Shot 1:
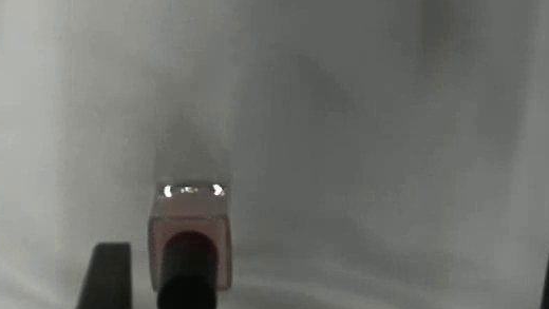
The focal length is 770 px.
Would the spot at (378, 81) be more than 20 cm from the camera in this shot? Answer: yes
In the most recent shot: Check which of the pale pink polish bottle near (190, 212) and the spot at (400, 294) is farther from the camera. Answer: the spot at (400, 294)
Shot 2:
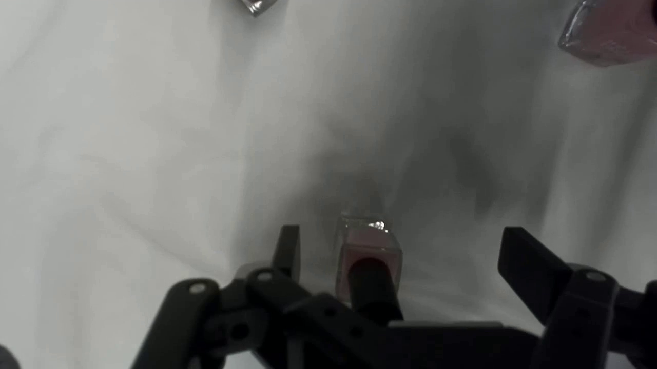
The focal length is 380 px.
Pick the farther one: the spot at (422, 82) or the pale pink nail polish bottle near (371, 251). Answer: the spot at (422, 82)
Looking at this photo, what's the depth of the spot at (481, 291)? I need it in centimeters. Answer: approximately 20.1 cm
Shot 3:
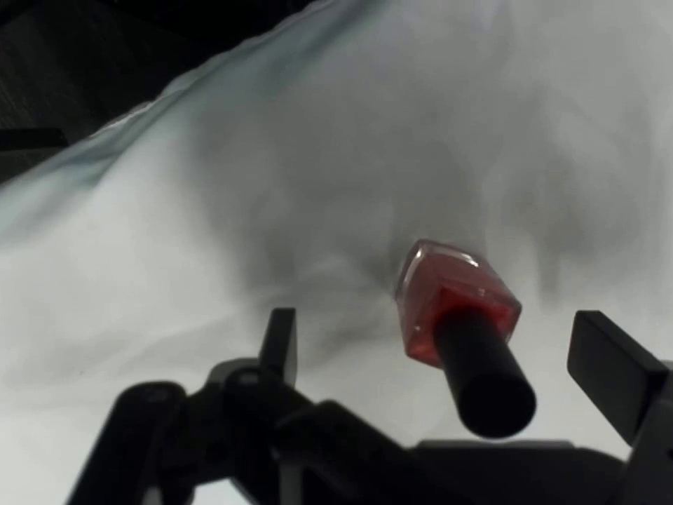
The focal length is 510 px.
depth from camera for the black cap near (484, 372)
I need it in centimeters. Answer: approximately 11.4 cm
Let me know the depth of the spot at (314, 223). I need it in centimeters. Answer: approximately 18.5 cm
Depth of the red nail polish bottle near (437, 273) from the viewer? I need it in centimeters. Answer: approximately 15.3 cm
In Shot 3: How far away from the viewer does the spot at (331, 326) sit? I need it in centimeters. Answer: approximately 19.6 cm
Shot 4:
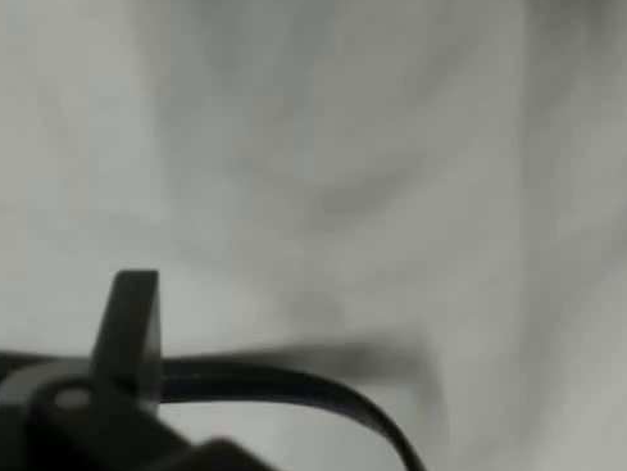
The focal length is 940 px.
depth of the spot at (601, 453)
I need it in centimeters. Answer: approximately 29.5 cm
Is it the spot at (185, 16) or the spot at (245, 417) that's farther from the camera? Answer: the spot at (245, 417)
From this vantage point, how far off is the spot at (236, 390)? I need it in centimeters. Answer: approximately 27.7 cm
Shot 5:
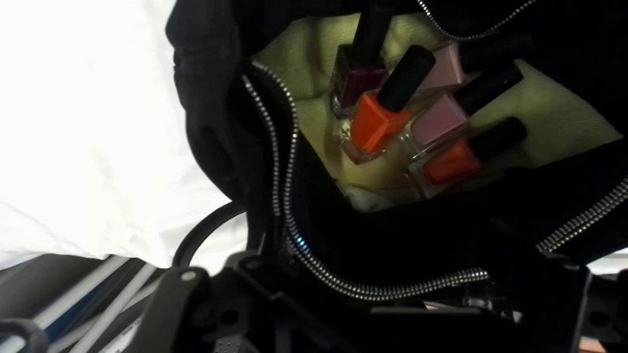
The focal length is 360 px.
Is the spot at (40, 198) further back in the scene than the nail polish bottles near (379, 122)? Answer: yes
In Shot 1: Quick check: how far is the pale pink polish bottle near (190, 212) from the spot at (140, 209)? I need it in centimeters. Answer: approximately 4.6 cm
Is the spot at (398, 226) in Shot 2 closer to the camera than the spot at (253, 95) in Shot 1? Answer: yes
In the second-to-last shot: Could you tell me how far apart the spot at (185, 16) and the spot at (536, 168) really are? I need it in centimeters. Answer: approximately 10.0 cm
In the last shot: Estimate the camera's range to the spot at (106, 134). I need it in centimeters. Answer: approximately 34.3 cm
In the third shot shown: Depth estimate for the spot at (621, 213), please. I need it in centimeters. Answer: approximately 17.8 cm
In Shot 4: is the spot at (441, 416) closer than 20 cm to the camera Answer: no
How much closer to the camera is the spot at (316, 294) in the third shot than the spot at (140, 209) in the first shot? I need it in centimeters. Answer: 9.3 cm
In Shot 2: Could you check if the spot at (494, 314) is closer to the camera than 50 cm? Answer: yes
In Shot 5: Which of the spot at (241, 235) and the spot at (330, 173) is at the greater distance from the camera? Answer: the spot at (241, 235)
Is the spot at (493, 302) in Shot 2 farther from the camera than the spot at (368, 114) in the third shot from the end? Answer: yes
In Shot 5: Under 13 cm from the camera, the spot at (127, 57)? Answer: no
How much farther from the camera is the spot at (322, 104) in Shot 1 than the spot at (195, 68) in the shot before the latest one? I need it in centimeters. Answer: 4.5 cm
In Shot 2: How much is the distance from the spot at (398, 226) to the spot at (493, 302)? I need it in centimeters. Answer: approximately 6.7 cm
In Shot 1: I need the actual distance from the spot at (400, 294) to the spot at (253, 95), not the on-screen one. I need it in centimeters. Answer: approximately 9.5 cm
